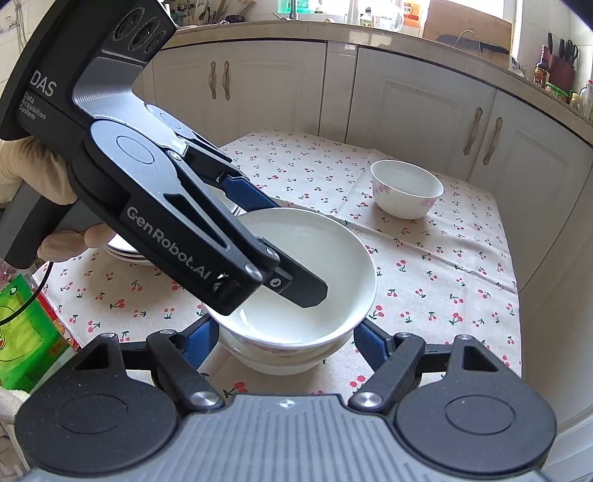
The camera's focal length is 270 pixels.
[request] Am I right that the spot at pixel (63, 316) is closer to the camera than the spot at pixel (367, 349), or not?
[reply] no
[request] For the log: distance between the cabinet doors at (419, 96) and the cherry-print worktop at (438, 267)?
[reply] 54.4 cm
[request] Where along the depth axis is the wide white bowl at (342, 272), counting from the camera?
[reply] 17.2 cm
[request] Depth reading at the cherry-print worktop at (438, 267)?
[reply] 30.1 cm
[request] If you measured from the camera, would the cabinet doors at (419, 96) or the spot at pixel (408, 270) be closer?
[reply] the spot at pixel (408, 270)
[request] Need to know if the spot at pixel (464, 128) is further from the camera than the spot at pixel (179, 267).
[reply] yes
[request] Estimate how far from the lens the spot at pixel (159, 257) is.
[reply] 7.9 cm
[request] Estimate the distance from the camera to the spot at pixel (120, 186).
[reply] 7.2 cm
